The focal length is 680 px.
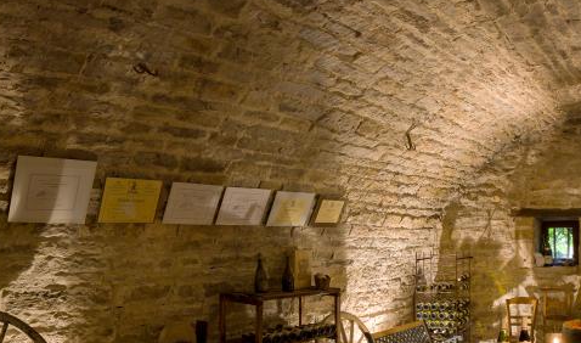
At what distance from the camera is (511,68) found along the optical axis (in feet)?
18.5

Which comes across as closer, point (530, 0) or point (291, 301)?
point (530, 0)

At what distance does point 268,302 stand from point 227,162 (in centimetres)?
136

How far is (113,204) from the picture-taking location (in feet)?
14.6

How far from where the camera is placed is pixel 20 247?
13.7 feet

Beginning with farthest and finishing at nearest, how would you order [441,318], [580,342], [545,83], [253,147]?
[441,318] > [545,83] > [253,147] > [580,342]

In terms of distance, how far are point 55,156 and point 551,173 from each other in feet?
19.0

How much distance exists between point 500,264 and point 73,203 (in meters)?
5.43

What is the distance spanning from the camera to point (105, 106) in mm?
4070

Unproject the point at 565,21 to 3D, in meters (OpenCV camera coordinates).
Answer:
(1.88, -1.02, 4.60)

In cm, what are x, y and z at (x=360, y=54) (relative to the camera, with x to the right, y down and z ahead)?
(49, -78, 472)

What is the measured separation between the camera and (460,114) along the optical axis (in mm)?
6451

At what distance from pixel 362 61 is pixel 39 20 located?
2146 millimetres

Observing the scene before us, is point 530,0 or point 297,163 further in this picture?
point 297,163

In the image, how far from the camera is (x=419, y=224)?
7.72 m

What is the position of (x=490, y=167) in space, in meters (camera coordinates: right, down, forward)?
(2.42, -0.05, 8.05)

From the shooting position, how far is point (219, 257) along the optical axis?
5.27 meters

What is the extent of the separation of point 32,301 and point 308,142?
2272mm

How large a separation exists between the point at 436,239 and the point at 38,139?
5.25 m

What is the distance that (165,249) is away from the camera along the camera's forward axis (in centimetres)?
487

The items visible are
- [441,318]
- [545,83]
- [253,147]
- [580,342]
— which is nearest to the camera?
[580,342]

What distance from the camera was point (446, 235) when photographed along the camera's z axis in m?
8.15
